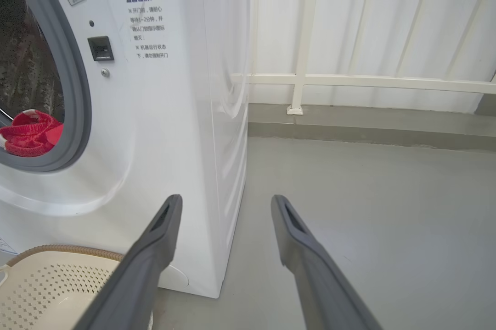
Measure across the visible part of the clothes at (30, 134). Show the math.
Actual size ≈ 8.8 cm
Endpoints: (8, 152), (53, 117)
Size in pixels = √((53 − 8)² + (152 − 117)²) = 57 px
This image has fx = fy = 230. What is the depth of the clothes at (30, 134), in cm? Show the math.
Depth = focal length × actual size ÷ size in pixels = 230 × 8.8 ÷ 57 = 35.5 cm
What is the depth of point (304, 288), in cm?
7.1
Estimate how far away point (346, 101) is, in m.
1.125
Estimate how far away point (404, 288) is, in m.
0.465
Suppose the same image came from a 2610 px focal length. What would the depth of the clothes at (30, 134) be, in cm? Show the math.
Depth = focal length × actual size ÷ size in pixels = 2610 × 8.8 ÷ 57 = 402.9 cm
